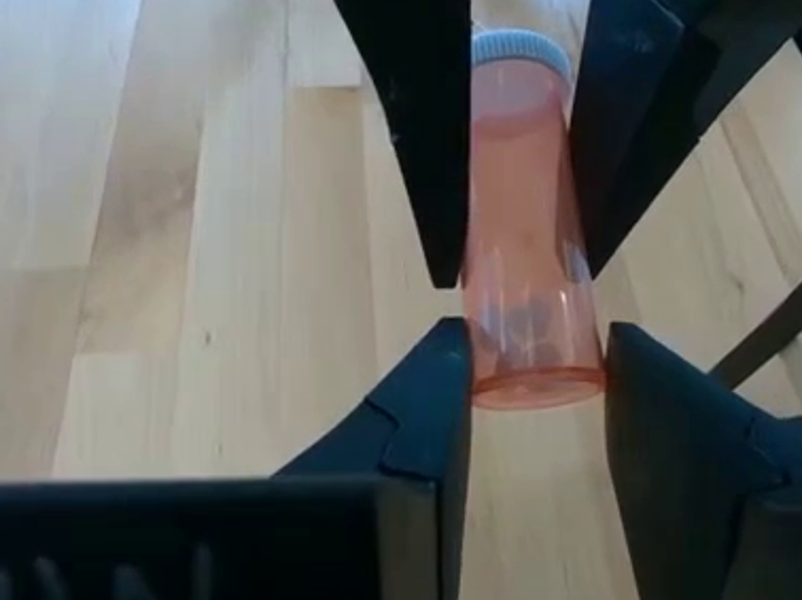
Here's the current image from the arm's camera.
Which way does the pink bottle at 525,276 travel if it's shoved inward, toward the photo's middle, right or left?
Left
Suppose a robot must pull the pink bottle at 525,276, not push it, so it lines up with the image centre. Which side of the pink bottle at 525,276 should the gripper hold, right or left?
Left
